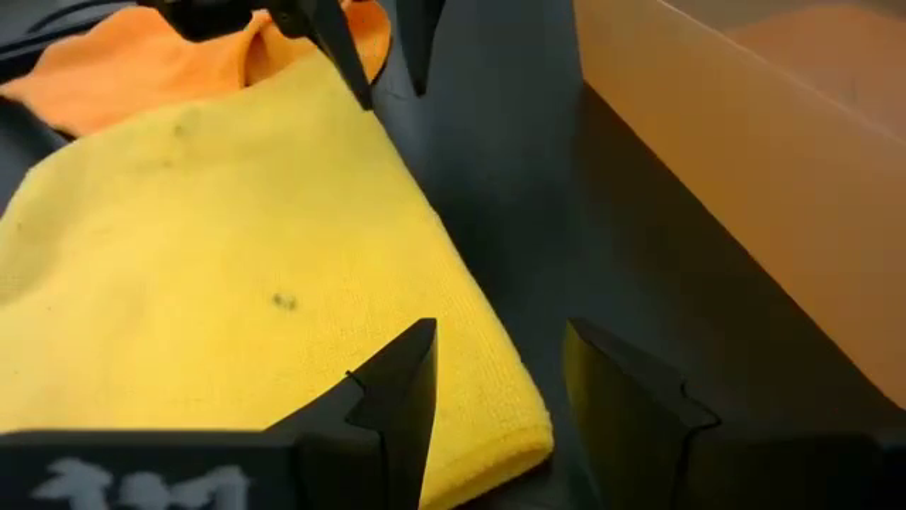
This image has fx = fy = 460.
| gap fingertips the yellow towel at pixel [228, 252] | 155 mm |
